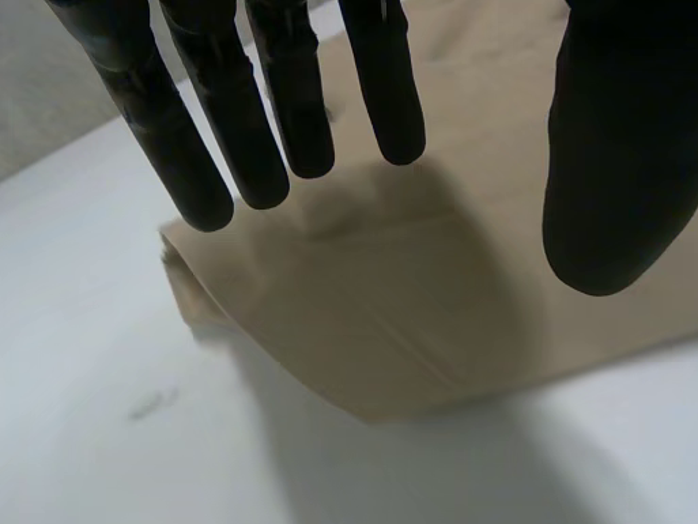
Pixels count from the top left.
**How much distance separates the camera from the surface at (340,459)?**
0.193 m

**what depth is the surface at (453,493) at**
0.170 m

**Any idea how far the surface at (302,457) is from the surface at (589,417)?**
0.103 m

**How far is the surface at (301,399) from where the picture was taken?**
0.220 m

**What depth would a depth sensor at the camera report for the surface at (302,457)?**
0.200 m

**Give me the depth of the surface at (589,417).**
0.172 m

